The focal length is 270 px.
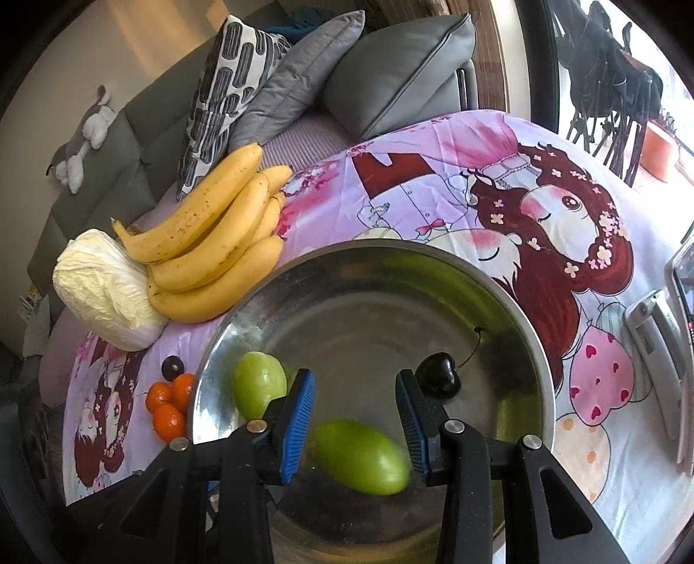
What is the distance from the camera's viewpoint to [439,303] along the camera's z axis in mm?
172

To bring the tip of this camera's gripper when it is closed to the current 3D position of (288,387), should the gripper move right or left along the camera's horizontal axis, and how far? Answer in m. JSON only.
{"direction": "left", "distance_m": 0.048}

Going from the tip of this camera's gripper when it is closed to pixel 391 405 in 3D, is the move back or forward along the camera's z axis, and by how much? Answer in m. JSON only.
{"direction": "forward", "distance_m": 0.029}

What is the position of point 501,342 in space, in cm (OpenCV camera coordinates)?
(8.6, 2.1, 13.6)

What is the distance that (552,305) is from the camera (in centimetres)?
14.4

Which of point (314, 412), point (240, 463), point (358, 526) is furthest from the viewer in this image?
point (314, 412)

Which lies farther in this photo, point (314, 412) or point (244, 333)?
point (244, 333)

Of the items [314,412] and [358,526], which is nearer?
[358,526]

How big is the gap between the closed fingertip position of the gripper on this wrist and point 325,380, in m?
0.058

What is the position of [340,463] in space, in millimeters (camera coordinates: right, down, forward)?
(-6, 82, 121)

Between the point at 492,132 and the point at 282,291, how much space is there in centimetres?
32.3

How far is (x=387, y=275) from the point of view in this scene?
190 millimetres

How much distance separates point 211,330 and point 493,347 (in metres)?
0.252

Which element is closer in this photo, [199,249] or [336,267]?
[336,267]

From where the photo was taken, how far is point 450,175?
9.64 inches

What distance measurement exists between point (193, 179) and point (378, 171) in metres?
0.437

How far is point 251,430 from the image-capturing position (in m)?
0.077

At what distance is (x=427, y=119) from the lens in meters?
0.359

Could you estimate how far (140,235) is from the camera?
0.669 ft

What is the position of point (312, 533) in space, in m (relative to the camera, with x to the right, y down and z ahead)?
(-0.026, 0.147, 0.124)

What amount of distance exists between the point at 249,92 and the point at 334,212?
14.46 inches

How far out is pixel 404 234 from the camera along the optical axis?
219mm

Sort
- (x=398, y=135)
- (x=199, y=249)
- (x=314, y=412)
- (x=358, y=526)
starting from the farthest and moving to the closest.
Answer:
(x=398, y=135), (x=199, y=249), (x=314, y=412), (x=358, y=526)

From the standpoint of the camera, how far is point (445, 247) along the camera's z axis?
7.69 inches

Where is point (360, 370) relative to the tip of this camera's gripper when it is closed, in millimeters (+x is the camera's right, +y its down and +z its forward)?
(5, 7, 48)

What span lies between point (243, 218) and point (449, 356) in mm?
213

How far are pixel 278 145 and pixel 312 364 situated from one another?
45.3cm
